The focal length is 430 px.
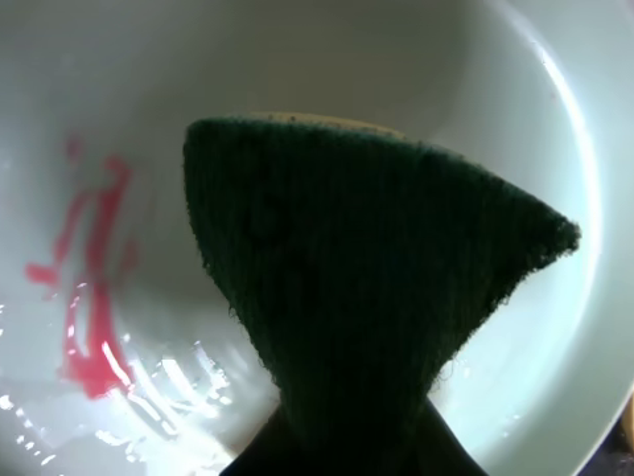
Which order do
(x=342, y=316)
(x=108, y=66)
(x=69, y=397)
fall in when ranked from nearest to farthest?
1. (x=342, y=316)
2. (x=108, y=66)
3. (x=69, y=397)

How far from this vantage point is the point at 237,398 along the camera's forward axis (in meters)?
0.114

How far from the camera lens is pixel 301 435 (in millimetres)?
68

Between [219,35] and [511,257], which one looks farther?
[219,35]

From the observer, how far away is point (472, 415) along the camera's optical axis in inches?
5.13

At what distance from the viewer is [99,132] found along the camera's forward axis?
88mm

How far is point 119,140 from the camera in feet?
0.294

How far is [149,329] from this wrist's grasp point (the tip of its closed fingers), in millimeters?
49

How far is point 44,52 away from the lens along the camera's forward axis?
8.2 centimetres

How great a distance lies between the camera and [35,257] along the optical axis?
0.094m

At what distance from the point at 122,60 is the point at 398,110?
0.059 metres

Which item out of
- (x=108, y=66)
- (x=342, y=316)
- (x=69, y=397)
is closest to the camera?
(x=342, y=316)

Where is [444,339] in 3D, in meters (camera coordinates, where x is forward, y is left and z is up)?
(0.059, -0.018, -0.014)

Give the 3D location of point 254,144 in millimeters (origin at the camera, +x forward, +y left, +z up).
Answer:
(56, 8, 12)

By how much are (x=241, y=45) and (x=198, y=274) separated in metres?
0.051

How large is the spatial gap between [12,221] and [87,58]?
3.6 cm

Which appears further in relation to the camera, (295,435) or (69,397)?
(69,397)

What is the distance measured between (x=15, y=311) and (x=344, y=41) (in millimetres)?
92

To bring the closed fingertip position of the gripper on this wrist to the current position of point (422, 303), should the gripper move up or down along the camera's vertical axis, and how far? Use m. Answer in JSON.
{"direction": "up", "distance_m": 0.025}

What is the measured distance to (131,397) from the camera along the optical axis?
108 mm

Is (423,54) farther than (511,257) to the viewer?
Yes

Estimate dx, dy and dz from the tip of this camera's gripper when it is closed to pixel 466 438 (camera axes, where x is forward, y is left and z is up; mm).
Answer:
(37, -40, -30)

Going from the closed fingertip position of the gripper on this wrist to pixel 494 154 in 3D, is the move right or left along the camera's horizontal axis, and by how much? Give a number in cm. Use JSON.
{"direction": "right", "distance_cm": 3.8}

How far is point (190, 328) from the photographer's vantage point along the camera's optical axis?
0.106 metres

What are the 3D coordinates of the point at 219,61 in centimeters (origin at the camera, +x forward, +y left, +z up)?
(9.0, 2.0, 3.6)

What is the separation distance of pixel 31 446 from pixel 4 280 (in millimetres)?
42
